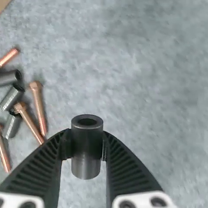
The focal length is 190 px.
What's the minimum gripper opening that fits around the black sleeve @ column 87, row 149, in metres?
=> 0.018 m
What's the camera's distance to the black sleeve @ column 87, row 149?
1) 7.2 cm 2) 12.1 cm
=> 2
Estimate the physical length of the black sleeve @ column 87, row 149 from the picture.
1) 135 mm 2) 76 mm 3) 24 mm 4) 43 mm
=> 4
